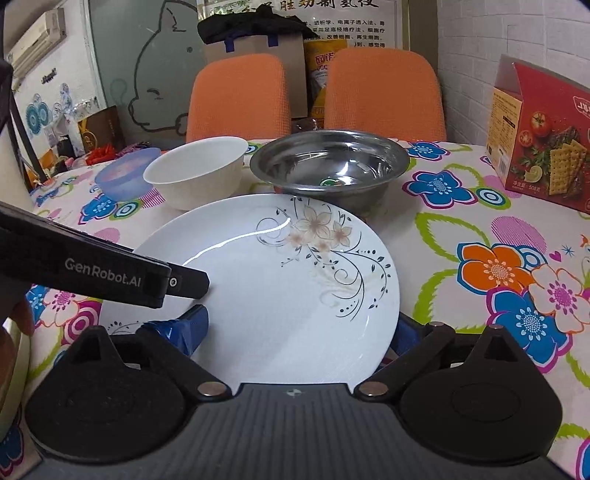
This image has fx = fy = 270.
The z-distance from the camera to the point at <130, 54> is 111 cm.
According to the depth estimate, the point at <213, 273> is 19 cm from the camera.
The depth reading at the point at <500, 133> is 26 cm.
